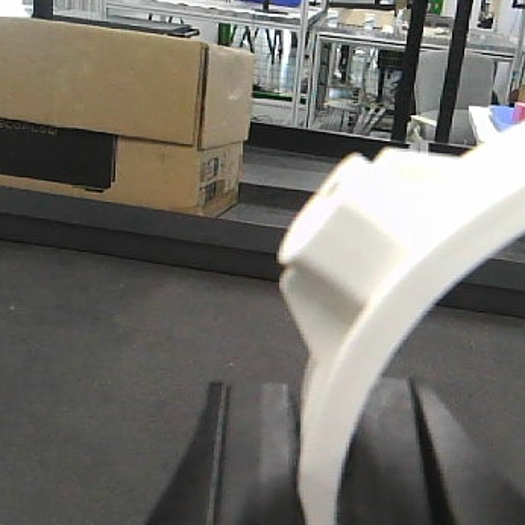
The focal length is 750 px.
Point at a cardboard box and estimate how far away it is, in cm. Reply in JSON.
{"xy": [150, 110], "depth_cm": 94.2}
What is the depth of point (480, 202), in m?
0.08
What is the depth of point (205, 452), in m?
0.09
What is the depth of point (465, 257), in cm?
8.4
